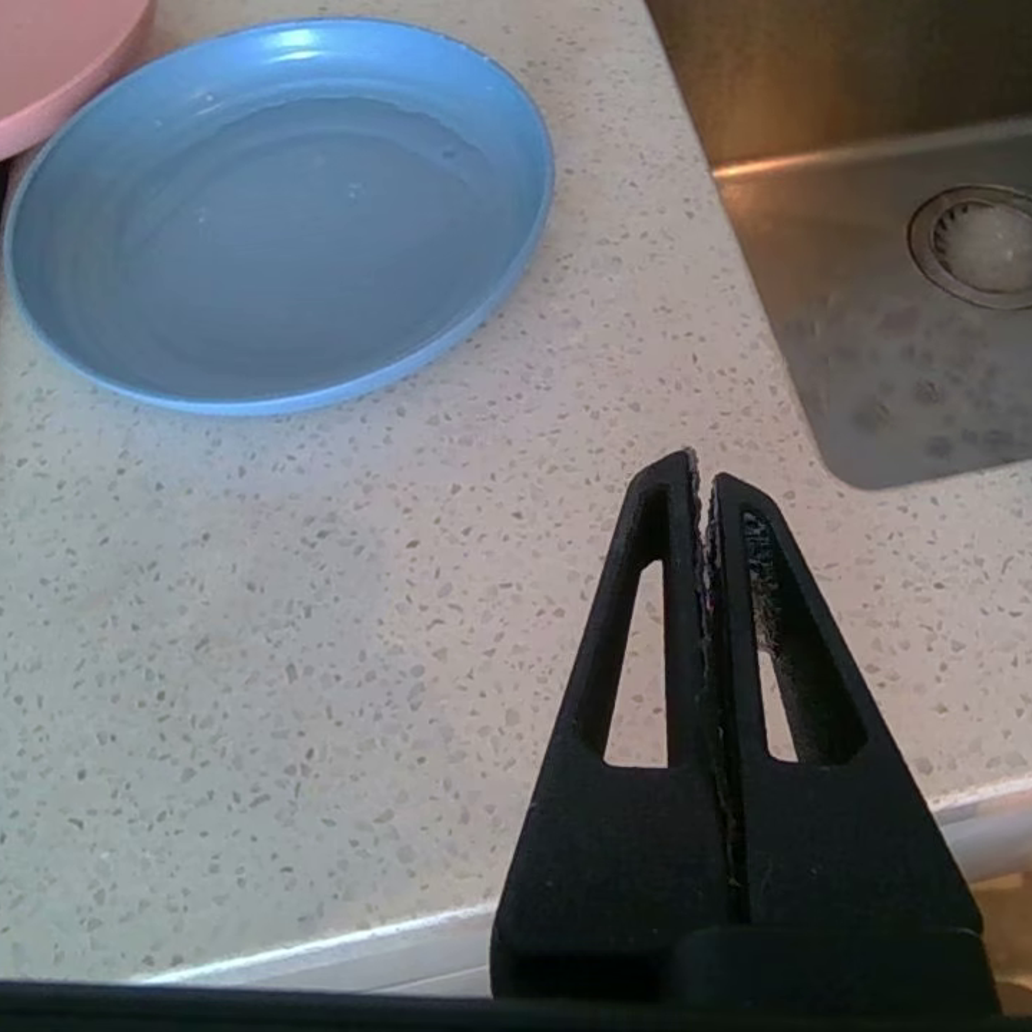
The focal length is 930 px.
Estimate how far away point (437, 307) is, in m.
0.348
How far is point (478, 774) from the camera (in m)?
0.265
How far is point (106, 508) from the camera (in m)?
0.315
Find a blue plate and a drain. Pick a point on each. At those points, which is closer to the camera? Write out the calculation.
Blue plate: pixel (278, 217), depth ~ 37.7 cm
Drain: pixel (992, 241), depth ~ 61.6 cm
Compare the depths: 37.7 < 61.6
Closer: blue plate
